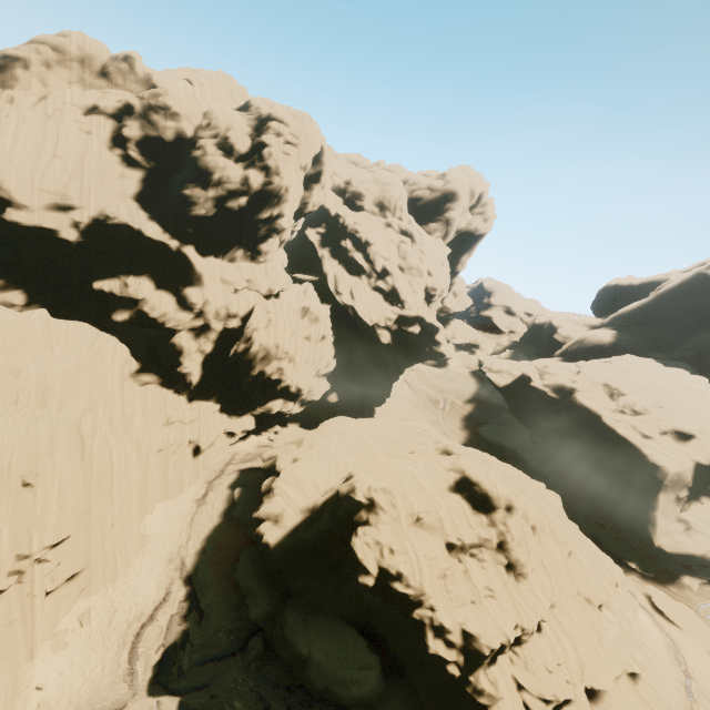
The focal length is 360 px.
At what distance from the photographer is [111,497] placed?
24.5 m

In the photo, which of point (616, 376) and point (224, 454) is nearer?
point (224, 454)

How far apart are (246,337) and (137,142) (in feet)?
79.0

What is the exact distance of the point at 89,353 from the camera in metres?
30.8

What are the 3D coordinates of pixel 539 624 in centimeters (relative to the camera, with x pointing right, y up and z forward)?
(1099, -1601, 2112)

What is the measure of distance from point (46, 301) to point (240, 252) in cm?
1891

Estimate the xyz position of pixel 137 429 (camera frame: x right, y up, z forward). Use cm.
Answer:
(-1929, -662, 3141)

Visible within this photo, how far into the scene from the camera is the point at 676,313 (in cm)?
6725

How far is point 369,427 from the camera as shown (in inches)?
1444

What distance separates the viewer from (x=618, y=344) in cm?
6806

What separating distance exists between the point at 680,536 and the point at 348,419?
1386 inches

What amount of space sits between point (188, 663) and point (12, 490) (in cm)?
1363

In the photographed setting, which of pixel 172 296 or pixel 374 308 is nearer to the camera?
pixel 172 296

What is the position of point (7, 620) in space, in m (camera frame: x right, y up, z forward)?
(-17.71, -13.53, 18.08)

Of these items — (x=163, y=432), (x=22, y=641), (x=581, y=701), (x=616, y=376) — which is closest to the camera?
(x=22, y=641)

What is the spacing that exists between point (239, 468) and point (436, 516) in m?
24.1

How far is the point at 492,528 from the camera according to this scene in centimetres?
2147

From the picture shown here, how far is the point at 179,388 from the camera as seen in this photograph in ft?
119

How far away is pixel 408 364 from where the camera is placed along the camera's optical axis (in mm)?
63219

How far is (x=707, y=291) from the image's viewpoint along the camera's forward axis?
6406 cm

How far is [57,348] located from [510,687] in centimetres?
3892

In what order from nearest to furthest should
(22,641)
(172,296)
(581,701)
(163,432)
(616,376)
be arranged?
(22,641)
(581,701)
(163,432)
(172,296)
(616,376)

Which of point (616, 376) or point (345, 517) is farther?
point (616, 376)
